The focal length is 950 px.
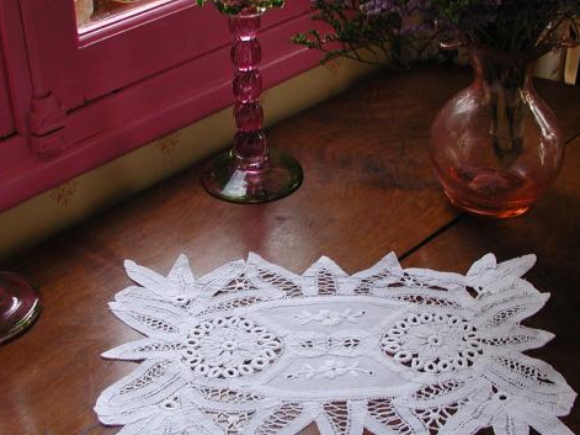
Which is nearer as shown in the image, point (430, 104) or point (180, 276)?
point (180, 276)

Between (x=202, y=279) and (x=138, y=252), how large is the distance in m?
0.11

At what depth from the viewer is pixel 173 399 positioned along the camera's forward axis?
36.9 inches

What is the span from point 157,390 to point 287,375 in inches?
5.2

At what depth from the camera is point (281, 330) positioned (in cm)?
103

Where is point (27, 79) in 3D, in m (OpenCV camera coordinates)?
(-0.32, -0.17, 1.14)

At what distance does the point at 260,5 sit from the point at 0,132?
0.36m

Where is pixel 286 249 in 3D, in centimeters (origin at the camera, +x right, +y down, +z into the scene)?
(0, 4, 119)

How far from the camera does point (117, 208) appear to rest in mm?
1283

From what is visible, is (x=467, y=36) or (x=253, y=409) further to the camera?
(x=467, y=36)

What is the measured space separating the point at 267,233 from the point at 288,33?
42 centimetres

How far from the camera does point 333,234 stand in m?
1.22

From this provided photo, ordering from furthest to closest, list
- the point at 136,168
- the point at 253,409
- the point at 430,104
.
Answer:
1. the point at 430,104
2. the point at 136,168
3. the point at 253,409

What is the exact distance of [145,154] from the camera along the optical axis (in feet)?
4.37

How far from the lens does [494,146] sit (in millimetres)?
1201

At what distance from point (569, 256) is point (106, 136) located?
0.61 metres

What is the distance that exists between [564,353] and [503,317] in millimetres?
79

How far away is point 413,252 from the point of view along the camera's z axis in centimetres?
118

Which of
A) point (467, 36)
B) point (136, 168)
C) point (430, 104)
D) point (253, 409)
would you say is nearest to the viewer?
point (253, 409)

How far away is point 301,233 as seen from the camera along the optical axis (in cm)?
122

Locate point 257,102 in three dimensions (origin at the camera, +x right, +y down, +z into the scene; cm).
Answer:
(-4, -16, 130)

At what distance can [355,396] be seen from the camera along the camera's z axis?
94 centimetres
